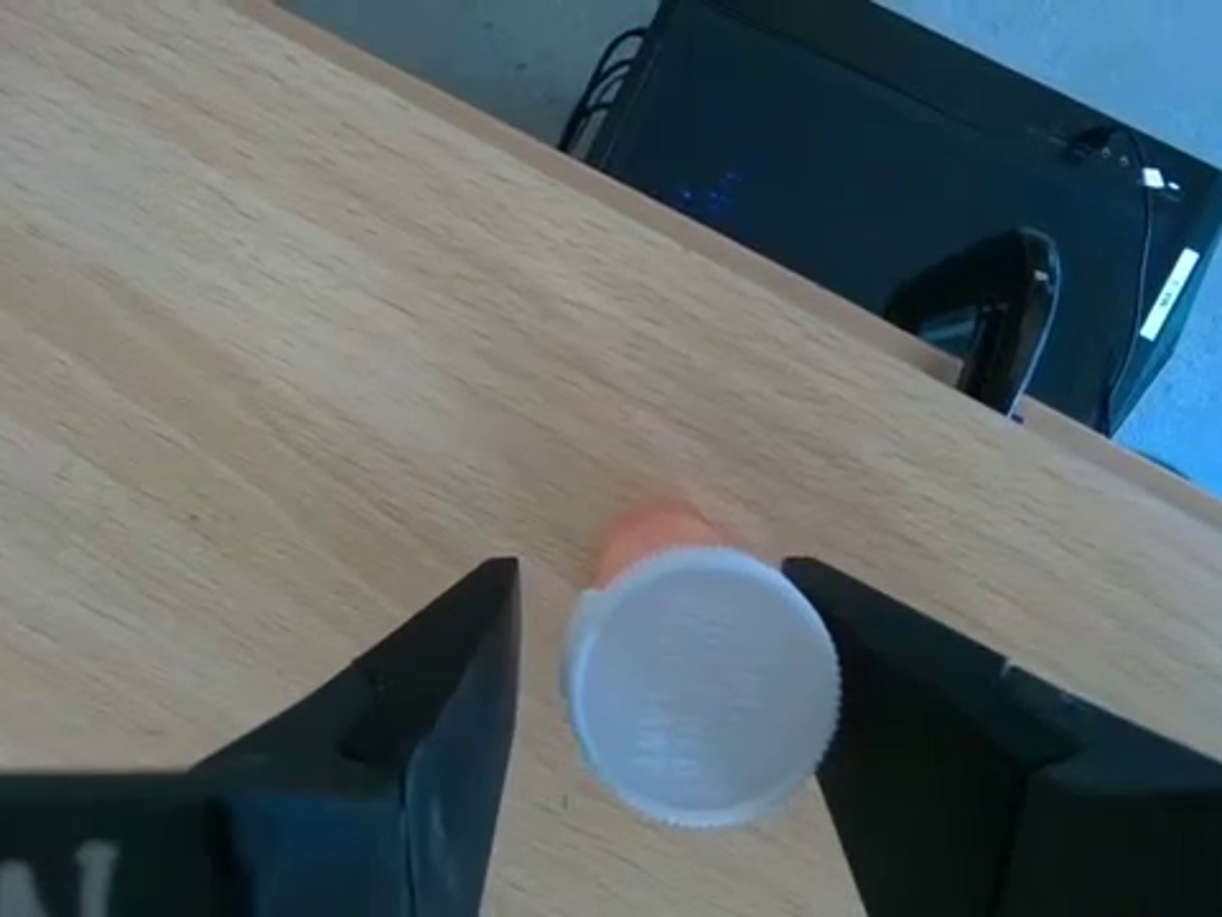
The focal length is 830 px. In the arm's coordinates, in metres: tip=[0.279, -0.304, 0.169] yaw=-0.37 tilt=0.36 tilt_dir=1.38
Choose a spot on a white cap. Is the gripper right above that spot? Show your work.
White cap: at (703, 686)
Going straight down, the gripper lands at: (657, 598)
Gap right in the picture ≈ 0.004 m
Gap up in the picture ≈ -0.004 m
Picture right, in the arm's axes = (cos(yaw), sin(yaw)) = (cos(-0.37), sin(-0.37)) = (0.932, -0.362)
Picture up, in the arm's axes = (-sin(yaw), cos(yaw)) = (0.362, 0.932)
Move = gap right · picture right + gap up · picture up = 0.004 · (0.932, -0.362) + (-0.004) · (0.362, 0.932) = (0.002, -0.005) m
Target = tip + move = (0.279, -0.304) + (0.002, -0.005) = (0.281, -0.309) m
Length of the move = √(0.002² + (-0.005)²) = 0.005 m
Lined up (within 0.02 m)? 0.005 < 0.02, so yes
